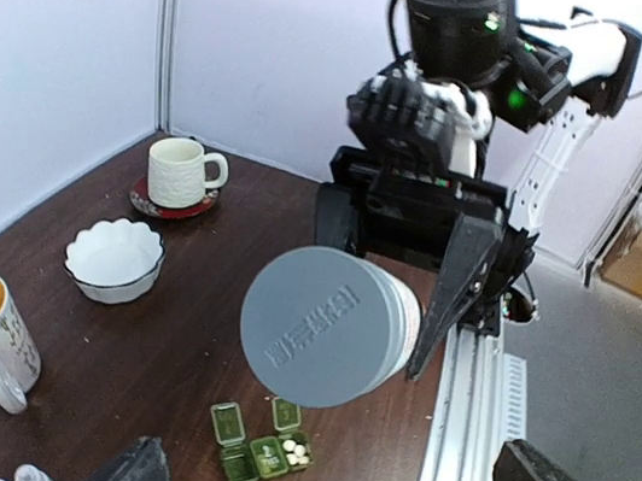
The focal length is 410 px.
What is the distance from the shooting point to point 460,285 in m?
0.179

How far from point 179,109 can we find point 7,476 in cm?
84.4

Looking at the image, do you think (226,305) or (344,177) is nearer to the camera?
(344,177)

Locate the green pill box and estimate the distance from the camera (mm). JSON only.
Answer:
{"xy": [261, 445], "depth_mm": 357}

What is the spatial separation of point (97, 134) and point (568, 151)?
0.825 m

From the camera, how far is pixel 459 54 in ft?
0.656

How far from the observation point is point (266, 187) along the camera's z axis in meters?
0.756

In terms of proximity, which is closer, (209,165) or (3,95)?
(3,95)

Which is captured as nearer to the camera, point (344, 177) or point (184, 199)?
point (344, 177)

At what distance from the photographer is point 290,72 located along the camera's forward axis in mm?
775

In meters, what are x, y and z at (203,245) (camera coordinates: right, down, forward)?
(-0.178, 0.007, 0.597)

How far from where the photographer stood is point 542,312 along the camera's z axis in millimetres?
617

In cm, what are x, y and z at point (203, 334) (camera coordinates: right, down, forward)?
(-14.4, 11.4, 47.1)

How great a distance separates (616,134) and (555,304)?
1.115ft

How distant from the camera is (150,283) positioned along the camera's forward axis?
493mm

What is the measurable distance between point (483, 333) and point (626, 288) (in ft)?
1.537

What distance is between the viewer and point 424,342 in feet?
0.584

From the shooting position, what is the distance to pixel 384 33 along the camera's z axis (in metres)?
0.669
